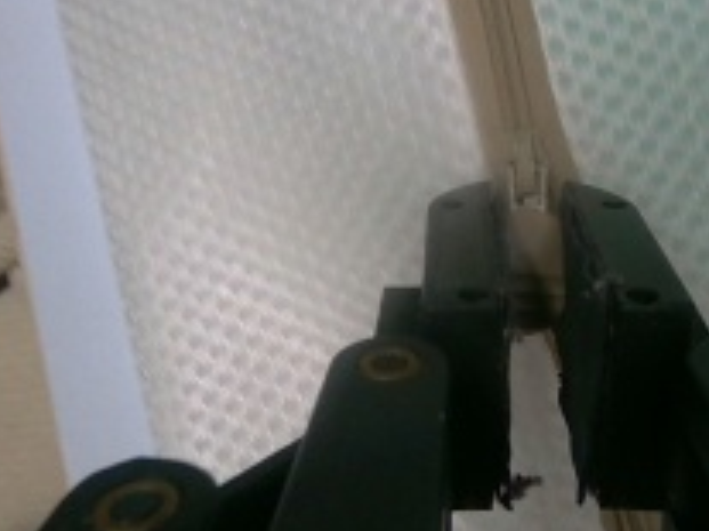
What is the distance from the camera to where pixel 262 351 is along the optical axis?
145 millimetres

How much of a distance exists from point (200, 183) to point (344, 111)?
0.101ft

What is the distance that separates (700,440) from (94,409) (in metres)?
0.117

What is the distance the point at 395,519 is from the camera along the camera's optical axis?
0.054m

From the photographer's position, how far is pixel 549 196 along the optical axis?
0.333ft

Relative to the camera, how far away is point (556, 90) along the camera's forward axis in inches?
5.03

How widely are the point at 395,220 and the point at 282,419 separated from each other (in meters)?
0.041

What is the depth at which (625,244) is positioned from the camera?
0.083m

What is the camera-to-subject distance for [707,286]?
0.132 metres

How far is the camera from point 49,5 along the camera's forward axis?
0.155 m

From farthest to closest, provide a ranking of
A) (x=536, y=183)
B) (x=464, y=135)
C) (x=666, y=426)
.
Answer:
(x=464, y=135) → (x=536, y=183) → (x=666, y=426)

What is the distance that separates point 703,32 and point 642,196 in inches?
1.37

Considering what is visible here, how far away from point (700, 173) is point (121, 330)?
0.114 metres

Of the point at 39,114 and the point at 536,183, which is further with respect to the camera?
the point at 39,114

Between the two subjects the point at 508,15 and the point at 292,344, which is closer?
the point at 508,15

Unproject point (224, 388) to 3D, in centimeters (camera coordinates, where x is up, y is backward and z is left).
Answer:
(-2.3, -14.4, 2.4)

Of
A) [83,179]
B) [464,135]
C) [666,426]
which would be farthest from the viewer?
[83,179]

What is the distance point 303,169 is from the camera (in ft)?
0.474

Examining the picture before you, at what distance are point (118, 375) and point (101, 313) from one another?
0.48 inches

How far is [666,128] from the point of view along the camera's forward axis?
0.134 metres

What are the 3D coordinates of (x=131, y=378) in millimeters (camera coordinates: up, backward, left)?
(-21, -149, 41)

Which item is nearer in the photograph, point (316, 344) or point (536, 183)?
point (536, 183)

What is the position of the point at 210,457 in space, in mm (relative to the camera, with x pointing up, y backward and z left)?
(-34, -141, 25)
